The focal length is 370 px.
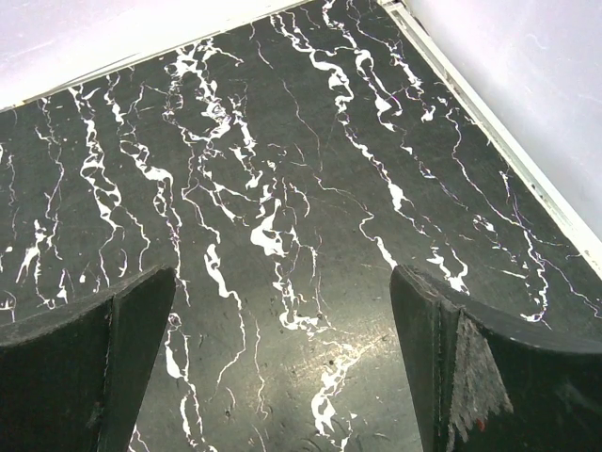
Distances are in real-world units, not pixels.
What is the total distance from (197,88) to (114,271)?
8.87 inches

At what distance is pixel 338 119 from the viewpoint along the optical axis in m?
0.386

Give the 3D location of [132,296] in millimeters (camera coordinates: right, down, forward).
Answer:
(-51, 20, 111)

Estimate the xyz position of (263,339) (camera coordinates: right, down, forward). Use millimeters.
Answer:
(-31, 89, 298)

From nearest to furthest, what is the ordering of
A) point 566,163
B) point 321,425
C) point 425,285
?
point 425,285, point 321,425, point 566,163

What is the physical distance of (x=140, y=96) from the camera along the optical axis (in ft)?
1.401

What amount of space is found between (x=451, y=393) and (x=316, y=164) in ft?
0.960

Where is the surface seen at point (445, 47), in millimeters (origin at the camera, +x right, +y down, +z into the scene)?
(167, -211, 426)

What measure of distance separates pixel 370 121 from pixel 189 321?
0.854ft

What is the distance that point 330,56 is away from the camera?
0.426m

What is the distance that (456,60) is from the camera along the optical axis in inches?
16.39

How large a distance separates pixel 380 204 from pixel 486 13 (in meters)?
0.229

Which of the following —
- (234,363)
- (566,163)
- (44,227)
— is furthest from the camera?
(44,227)

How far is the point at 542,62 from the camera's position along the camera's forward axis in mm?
328

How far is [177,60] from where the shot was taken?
447mm

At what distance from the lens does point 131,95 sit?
429 millimetres

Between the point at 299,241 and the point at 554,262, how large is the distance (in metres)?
0.213

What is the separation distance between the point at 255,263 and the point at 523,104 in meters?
0.306

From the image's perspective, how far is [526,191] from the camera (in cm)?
33.1

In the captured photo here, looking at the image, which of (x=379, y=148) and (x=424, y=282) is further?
(x=379, y=148)

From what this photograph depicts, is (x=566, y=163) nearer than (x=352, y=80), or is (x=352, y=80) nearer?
(x=566, y=163)

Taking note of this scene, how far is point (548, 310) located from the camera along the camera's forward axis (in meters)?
0.287

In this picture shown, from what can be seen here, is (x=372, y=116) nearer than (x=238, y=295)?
No
